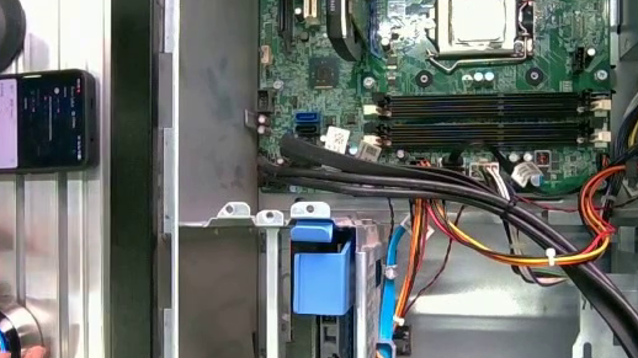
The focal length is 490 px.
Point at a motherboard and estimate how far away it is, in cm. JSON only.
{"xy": [445, 42], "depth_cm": 33.3}
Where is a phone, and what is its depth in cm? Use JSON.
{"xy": [37, 116], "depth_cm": 38.3}
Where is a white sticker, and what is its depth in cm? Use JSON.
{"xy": [335, 142], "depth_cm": 27.8}
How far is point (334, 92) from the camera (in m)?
0.35
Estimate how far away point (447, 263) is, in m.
0.35
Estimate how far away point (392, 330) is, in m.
0.28
